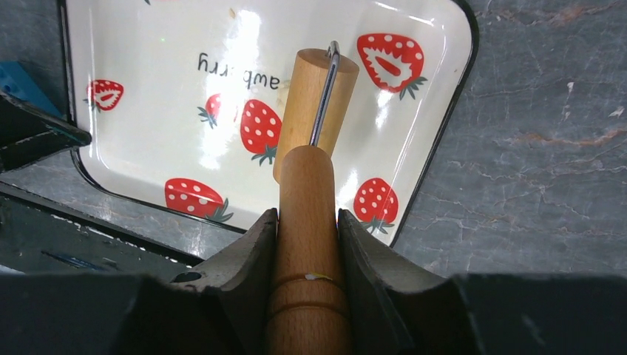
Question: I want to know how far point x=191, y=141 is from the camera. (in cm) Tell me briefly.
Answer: The distance from the camera to point x=191, y=141 is 32.8 centimeters.

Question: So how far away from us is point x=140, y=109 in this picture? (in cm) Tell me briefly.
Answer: Seen from the camera, point x=140, y=109 lies at a depth of 32.1 centimeters.

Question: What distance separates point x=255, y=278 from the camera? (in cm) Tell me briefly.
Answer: Relative to the camera, point x=255, y=278 sits at a depth of 7.3 centimeters.

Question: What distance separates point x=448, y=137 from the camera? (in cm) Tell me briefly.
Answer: Point x=448, y=137 is at a depth of 29.7 centimeters.

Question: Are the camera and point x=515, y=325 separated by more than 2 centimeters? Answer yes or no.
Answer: Yes.

